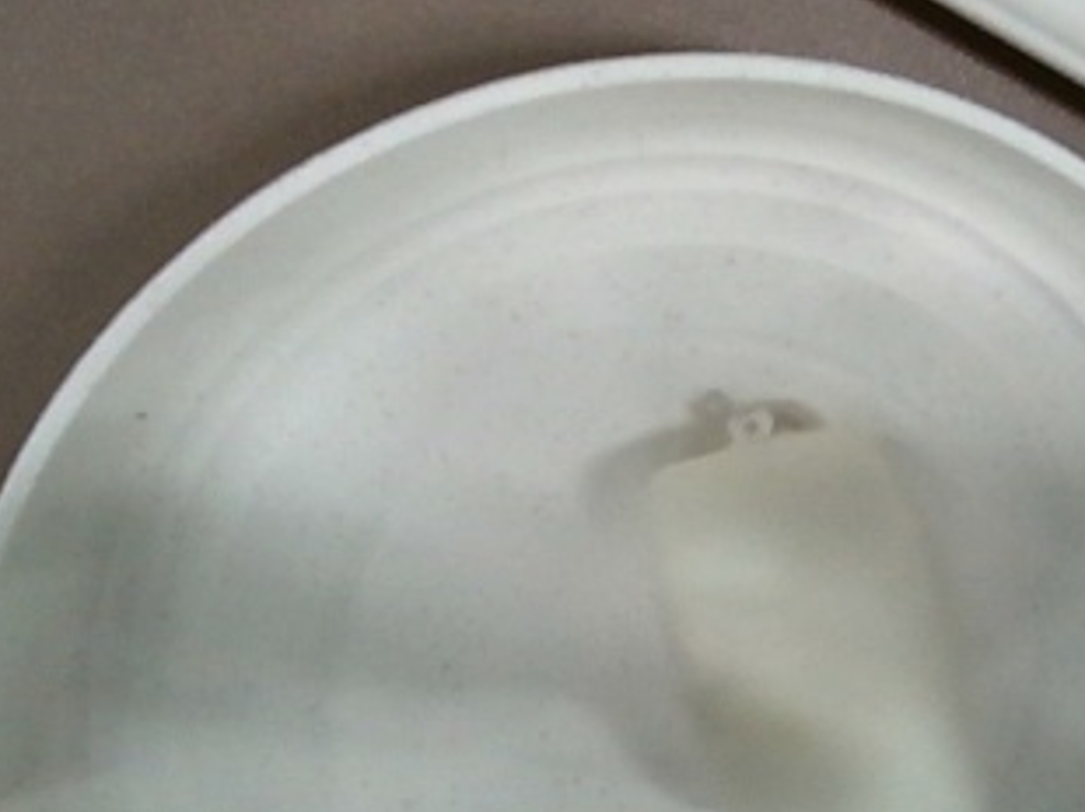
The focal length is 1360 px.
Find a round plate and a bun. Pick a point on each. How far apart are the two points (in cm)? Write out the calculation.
Round plate: pixel (292, 600), depth ~ 19.0 cm
Bun: pixel (796, 659), depth ~ 20.4 cm
Offset in the image plane ~ 7.2 cm
Depth offset = 20.4 - 19.0 = 1.4 cm
Straight-line distance = sqrt(offset in the image plane**2 + depth offset**2) = sqrt(7.2**2 + 1.4**2) = 7.3 cm
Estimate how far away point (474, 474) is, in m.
0.191
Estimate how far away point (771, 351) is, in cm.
19.3
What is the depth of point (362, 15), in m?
0.179
